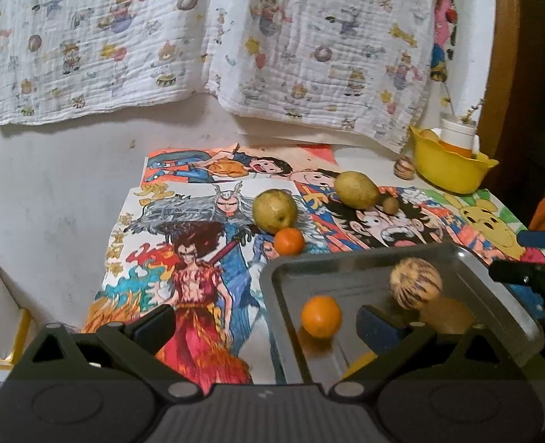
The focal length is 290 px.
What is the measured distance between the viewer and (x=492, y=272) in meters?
0.18

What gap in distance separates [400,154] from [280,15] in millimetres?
428

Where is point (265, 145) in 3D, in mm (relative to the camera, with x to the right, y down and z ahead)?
(-14, -155, 564)

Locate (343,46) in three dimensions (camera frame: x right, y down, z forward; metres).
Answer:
(0.137, -0.340, 0.460)

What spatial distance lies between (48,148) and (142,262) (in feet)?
1.42

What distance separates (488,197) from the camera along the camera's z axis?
1.742 feet

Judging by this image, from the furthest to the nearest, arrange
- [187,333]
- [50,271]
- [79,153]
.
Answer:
[50,271], [79,153], [187,333]

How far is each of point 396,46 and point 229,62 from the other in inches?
13.66

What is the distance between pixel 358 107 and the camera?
535 millimetres

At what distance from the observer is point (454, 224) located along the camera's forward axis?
39.7cm

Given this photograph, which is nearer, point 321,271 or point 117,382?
point 117,382

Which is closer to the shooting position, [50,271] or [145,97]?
[145,97]

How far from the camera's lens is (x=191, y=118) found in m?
0.51

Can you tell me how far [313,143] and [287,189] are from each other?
0.667 ft

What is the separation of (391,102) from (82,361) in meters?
0.64

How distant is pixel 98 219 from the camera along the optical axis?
561 millimetres

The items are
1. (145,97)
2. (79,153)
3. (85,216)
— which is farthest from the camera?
(85,216)

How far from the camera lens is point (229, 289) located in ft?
0.85

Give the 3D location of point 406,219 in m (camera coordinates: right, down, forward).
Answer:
(0.210, -0.004, 0.408)

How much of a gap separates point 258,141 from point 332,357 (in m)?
0.45

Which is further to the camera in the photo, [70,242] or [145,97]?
[70,242]

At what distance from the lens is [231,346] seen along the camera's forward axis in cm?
20.8

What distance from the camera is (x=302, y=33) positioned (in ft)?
1.42
